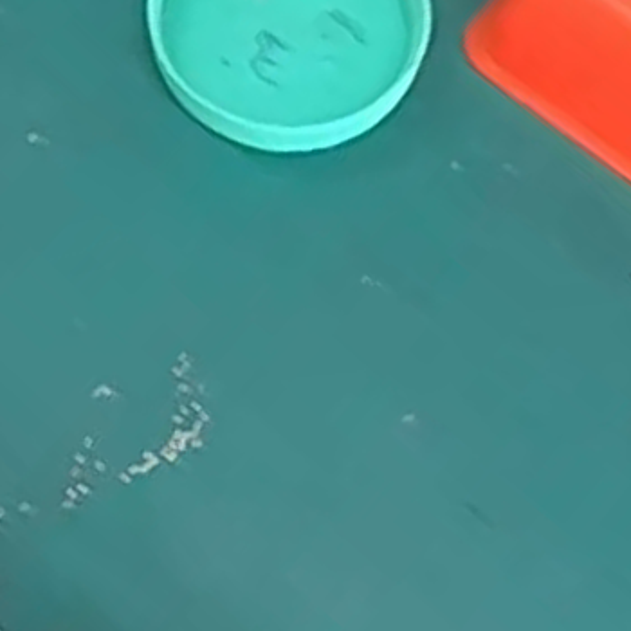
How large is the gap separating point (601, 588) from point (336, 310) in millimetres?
80

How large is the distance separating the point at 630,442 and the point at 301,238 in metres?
0.085

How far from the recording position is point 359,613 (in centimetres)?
27.8

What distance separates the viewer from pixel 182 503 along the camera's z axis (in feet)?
0.918

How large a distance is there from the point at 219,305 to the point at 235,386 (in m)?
0.019

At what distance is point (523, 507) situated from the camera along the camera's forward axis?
28.5 cm

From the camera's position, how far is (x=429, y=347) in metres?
0.295

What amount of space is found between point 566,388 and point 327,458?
56mm

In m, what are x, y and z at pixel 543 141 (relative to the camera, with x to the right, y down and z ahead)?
(0.055, -0.042, 0.313)

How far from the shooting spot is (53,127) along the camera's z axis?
30.7 cm

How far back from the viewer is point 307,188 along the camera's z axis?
0.997ft

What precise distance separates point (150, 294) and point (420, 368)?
63 millimetres

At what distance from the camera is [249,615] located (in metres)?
0.276

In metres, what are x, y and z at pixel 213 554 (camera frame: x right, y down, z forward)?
(-0.021, 0.049, 0.278)

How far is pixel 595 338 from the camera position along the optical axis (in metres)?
0.298

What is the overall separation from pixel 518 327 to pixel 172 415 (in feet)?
0.263

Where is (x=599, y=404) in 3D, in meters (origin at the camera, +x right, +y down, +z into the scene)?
(0.062, 0.019, 0.293)

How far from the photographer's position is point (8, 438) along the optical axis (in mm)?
281
